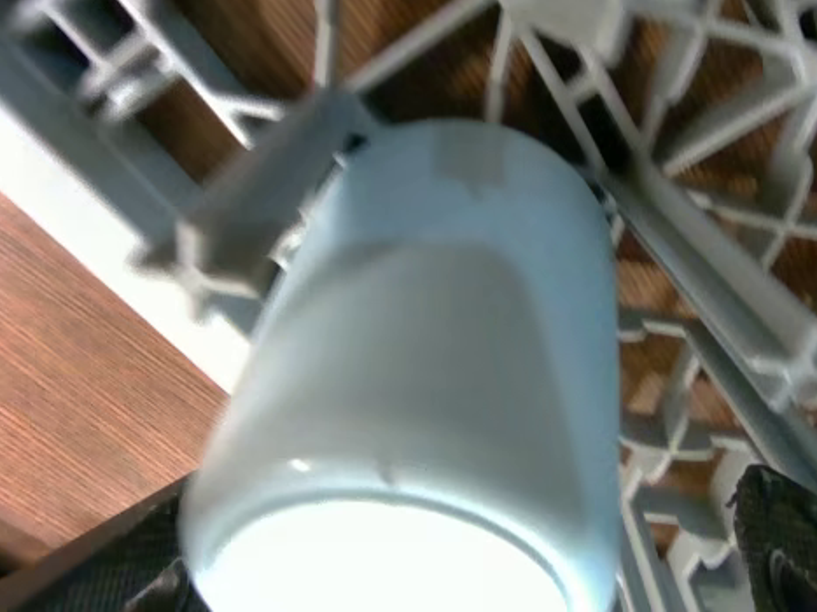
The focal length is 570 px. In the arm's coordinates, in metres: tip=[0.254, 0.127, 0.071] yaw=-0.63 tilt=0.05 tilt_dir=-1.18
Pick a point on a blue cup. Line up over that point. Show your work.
Blue cup: pixel (431, 368)
Going straight down, the gripper lands at: (470, 299)
Gap right in the image ≈ -0.007 m
Gap up in the image ≈ 0.031 m (measured in the arm's xy plane; from this camera angle, the point appears below the landing spot)
Image right, in the arm's axes = (cos(yaw), sin(yaw)) = (cos(-0.63), sin(-0.63)) = (0.808, -0.589)
Image up, in the arm's axes = (-sin(yaw), cos(yaw)) = (0.589, 0.808)
Move = gap right × image right + gap up × image up = -0.007 × (0.808, -0.589) + 0.031 × (0.589, 0.808) = (0.013, 0.029) m
Goal = tip + move = (0.254, 0.127) + (0.013, 0.029) = (0.267, 0.156) m
Length of the move = √(0.013² + 0.029²) = 0.032 m
Lined up before moving (within 0.02 m)? 0.032 ≥ 0.02, so no
